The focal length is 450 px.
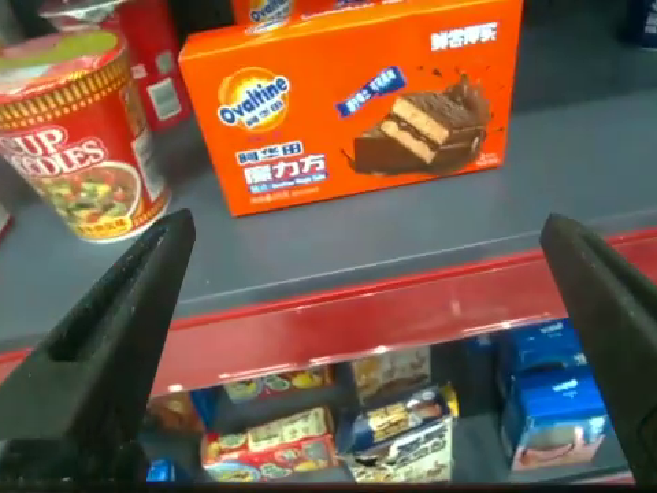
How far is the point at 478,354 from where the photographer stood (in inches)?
24.13

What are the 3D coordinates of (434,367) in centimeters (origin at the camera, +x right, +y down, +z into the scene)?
(14.1, 16.2, 59.8)

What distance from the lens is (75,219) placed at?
0.898 ft

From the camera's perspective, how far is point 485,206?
0.858 feet

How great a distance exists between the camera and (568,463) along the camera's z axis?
526 millimetres

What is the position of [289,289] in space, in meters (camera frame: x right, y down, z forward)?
(-0.021, 0.023, 0.239)

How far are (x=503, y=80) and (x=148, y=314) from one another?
22.9 cm

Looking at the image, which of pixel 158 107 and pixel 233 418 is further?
pixel 233 418

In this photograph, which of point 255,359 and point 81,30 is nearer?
point 255,359

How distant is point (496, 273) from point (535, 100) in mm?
179

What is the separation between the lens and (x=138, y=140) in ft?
0.862

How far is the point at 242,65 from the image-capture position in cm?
22.4

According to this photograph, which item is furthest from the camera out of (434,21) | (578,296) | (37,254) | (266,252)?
(37,254)

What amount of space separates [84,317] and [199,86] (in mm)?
173

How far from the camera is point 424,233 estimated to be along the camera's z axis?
0.821ft

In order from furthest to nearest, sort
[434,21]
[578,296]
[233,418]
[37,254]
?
[233,418] → [37,254] → [434,21] → [578,296]

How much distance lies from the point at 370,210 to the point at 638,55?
11.32 inches

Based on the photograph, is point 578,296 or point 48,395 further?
point 578,296

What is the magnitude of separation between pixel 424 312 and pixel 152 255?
171 mm

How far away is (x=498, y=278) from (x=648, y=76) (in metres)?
0.243

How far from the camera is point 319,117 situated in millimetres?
247

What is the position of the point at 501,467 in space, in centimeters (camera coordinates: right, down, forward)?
(20.8, 26.6, 53.6)

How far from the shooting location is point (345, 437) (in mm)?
449
